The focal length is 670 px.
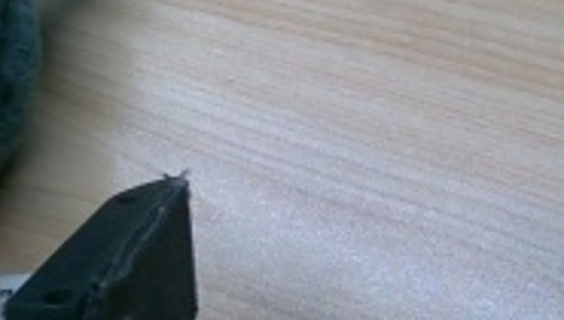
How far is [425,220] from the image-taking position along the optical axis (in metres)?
0.127

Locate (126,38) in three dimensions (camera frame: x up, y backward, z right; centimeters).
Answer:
(2.8, -15.9, -3.5)

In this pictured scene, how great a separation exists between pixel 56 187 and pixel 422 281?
75mm

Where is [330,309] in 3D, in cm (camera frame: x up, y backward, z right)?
(-2.7, -11.9, 0.9)

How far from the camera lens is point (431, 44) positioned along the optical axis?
0.152m

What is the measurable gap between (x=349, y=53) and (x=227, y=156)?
0.038 m

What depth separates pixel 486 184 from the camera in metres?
0.131

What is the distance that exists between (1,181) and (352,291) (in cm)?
7.4

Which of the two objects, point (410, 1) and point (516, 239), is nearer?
point (516, 239)

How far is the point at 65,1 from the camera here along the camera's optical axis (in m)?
0.167

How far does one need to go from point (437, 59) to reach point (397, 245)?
0.048 meters

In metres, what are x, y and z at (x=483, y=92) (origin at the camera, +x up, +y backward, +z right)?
(0.015, -0.143, 0.044)

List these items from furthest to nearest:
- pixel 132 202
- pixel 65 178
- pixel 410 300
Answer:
pixel 65 178 → pixel 410 300 → pixel 132 202

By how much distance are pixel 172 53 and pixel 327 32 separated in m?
0.036

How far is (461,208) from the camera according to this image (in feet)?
0.420

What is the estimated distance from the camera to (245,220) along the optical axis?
5.14 inches

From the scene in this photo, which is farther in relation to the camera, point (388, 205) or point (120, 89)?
point (120, 89)

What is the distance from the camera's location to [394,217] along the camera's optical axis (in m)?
0.128

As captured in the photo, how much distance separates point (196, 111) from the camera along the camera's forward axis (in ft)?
0.480

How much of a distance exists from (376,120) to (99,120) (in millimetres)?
59

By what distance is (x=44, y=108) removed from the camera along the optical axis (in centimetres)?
15.0

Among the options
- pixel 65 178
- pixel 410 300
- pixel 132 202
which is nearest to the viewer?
pixel 132 202
